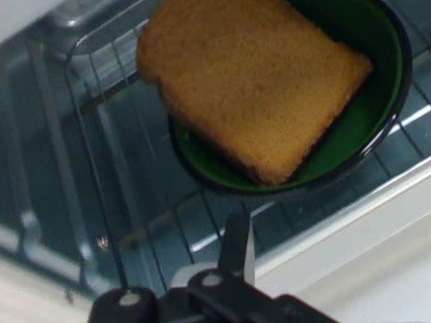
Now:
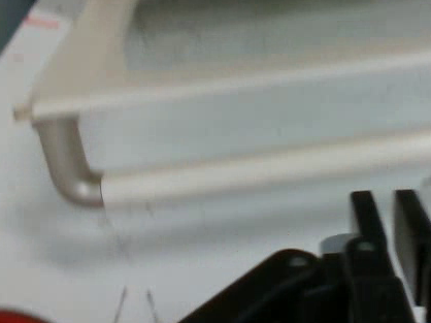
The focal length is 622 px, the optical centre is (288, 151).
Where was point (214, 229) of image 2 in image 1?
out of view
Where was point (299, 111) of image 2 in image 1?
out of view
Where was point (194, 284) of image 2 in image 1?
out of view
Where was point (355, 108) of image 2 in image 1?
out of view
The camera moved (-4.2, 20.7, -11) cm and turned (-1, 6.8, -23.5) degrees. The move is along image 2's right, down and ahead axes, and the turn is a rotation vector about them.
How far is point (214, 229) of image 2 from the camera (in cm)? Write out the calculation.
Same point in image 1: out of view, so can't triangulate
Estimated depth ~ 38.4 cm
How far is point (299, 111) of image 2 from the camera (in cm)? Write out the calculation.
Same point in image 1: out of view, so can't triangulate
Estimated depth ~ 44.4 cm
